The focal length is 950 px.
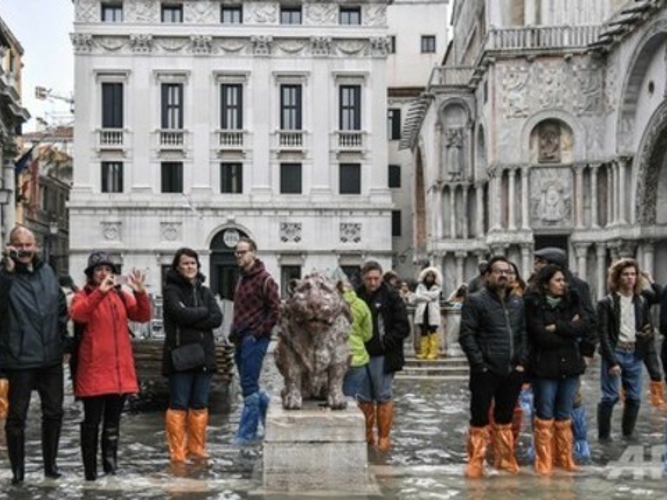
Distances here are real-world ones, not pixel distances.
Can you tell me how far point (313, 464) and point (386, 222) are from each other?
36695 mm

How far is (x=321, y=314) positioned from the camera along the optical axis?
26.4 feet

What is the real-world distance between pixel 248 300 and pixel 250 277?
0.24m

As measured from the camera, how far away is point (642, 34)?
25679 millimetres

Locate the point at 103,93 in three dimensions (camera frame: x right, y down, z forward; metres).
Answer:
(-10.50, -7.14, 43.59)

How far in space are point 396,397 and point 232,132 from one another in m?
30.7

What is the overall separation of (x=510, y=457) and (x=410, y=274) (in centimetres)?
4062

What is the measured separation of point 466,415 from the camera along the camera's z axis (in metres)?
12.6

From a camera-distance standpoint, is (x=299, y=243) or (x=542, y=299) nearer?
(x=542, y=299)

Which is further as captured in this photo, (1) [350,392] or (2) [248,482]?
(1) [350,392]

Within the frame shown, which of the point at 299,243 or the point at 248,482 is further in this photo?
the point at 299,243

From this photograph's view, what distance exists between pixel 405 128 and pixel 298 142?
6.11m

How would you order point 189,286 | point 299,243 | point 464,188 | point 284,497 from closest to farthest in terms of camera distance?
1. point 284,497
2. point 189,286
3. point 464,188
4. point 299,243

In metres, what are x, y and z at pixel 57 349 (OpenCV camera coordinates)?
(-2.24, 0.81, 7.76)

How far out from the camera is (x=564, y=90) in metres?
29.7

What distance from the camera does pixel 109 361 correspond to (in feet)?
25.9

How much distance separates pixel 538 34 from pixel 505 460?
23511 mm

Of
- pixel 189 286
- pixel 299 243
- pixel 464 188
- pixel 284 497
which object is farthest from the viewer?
pixel 299 243

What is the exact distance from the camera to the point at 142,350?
41.1 feet

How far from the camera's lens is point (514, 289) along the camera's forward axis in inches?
348

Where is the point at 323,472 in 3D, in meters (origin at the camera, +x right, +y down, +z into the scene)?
(-0.08, 1.77, 7.57)

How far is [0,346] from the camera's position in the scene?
7.57m

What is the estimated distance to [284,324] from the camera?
8384mm
